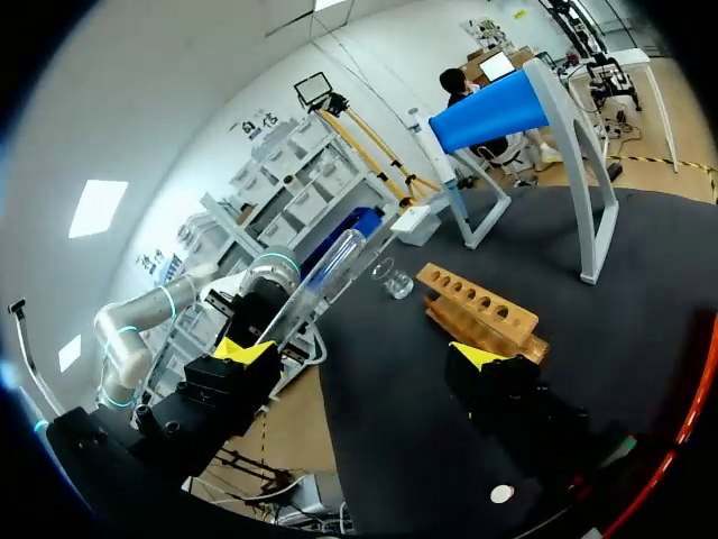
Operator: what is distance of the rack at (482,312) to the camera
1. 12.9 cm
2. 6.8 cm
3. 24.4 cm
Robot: 3
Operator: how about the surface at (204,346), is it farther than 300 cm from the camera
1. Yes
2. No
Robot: 2
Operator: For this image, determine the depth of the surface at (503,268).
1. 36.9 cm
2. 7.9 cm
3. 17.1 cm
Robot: 1
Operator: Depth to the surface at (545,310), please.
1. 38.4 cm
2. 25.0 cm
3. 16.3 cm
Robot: 2
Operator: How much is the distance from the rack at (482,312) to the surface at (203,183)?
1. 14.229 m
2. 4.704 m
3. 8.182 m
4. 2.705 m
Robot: 4
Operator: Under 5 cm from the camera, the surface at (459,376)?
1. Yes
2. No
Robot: 2
